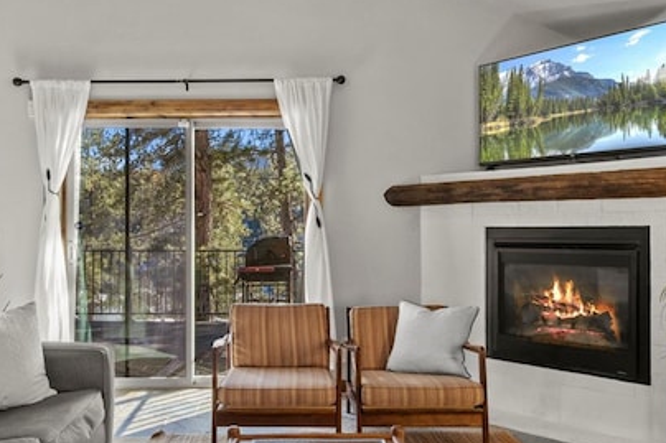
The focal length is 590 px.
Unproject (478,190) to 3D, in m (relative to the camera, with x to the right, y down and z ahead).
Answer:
(0.95, -0.20, 3.94)

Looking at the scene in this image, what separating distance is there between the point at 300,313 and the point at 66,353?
1.38m

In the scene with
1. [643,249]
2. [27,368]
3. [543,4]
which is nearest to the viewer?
[27,368]

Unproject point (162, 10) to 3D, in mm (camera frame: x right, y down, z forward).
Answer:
(-1250, -1540, 4226)

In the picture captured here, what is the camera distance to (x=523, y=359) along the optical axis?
3.81 m

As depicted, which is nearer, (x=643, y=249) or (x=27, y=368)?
(x=27, y=368)

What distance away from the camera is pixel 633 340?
11.2 ft

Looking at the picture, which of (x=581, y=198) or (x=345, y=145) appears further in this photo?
(x=345, y=145)

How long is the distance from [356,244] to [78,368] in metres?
2.22

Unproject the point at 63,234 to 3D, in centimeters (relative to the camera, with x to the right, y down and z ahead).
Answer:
(-201, 10, 421)

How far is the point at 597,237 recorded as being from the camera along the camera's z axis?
3.57m

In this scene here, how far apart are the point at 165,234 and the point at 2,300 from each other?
4.15 feet

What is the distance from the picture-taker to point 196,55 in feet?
13.9

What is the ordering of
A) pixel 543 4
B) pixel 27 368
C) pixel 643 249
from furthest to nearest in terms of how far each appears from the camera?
pixel 543 4, pixel 643 249, pixel 27 368

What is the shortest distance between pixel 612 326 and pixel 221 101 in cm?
292

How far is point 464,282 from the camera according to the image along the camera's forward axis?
4119 millimetres

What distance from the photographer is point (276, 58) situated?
4.28 meters

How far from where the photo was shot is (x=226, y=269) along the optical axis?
4.37 metres

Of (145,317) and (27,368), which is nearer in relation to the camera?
(27,368)

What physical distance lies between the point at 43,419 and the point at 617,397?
300 centimetres

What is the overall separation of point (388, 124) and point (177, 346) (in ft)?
7.52

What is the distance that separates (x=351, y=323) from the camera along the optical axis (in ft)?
11.8

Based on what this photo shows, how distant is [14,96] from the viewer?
4114 millimetres
